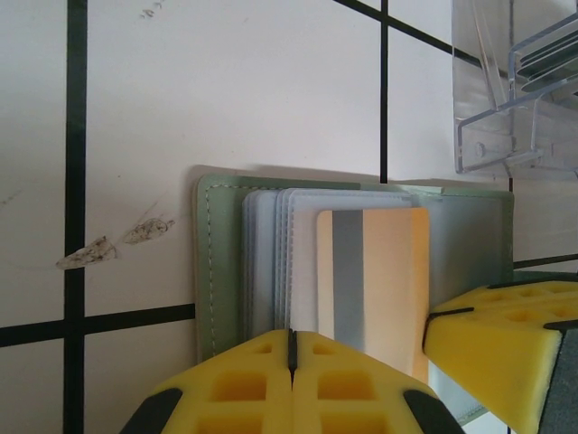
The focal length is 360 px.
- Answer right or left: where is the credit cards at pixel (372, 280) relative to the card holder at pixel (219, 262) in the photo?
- Right
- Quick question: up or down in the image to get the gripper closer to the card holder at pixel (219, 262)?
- Up
